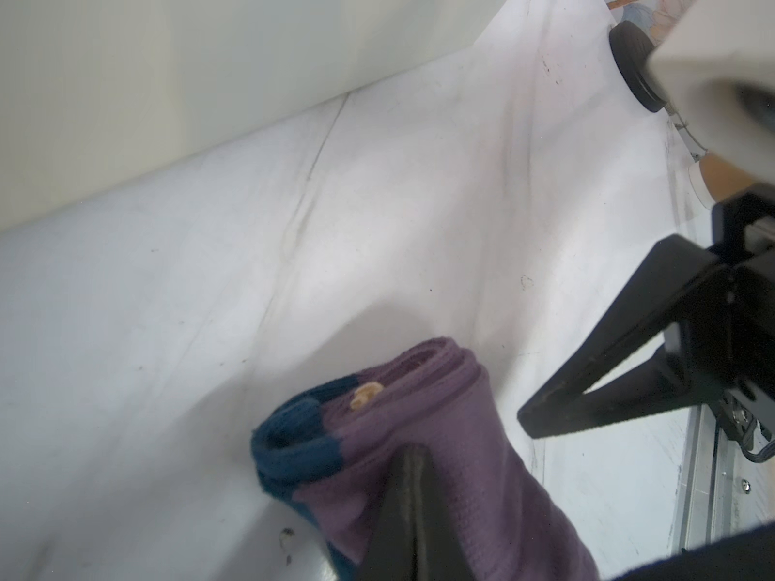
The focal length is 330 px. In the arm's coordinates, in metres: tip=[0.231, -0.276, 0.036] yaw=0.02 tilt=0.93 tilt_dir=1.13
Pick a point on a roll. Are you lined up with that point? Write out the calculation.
Roll: pixel (405, 402)
Spot straight below the gripper: (367, 457)
Offset right in the picture ≈ -0.005 m, ignoring height (the point only appears right of the landing spot because of the viewpoint)
Offset up in the picture ≈ 0.017 m
Picture right, in the arm's axes = (cos(yaw), sin(yaw)) = (cos(0.02), sin(0.02)) = (1.000, 0.020)
Picture up, in the arm's axes = (-sin(yaw), cos(yaw)) = (-0.020, 1.000)
Move = offset right * picture right + offset up * picture up = -0.005 * (1.000, 0.020) + 0.017 * (-0.020, 1.000) = (-0.005, 0.017) m
New position = tip + move = (0.231, -0.276) + (-0.005, 0.017) = (0.226, -0.259) m
Length of the move = sqrt((-0.005)^2 + 0.017^2) = 0.018 m
Lined up (within 0.02 m)? 0.018 < 0.02, so yes
